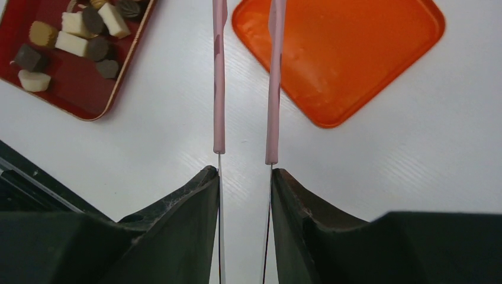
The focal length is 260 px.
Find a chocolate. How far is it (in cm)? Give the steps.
Location: (30, 59)
Opposite edges: (25, 69), (36, 51)
Size in pixels = sqrt((36 - 25)^2 + (69 - 51)^2) = 21 px
Actual size: about 2.7 cm
Distance from the camera = focal length * actual size / size in pixels = 260 * 2.7 / 21 = 33.4 cm
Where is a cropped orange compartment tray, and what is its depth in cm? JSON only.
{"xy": [356, 41], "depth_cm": 29.8}
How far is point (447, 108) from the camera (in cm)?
29.9
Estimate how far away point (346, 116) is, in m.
0.305
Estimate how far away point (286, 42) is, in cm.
30.4
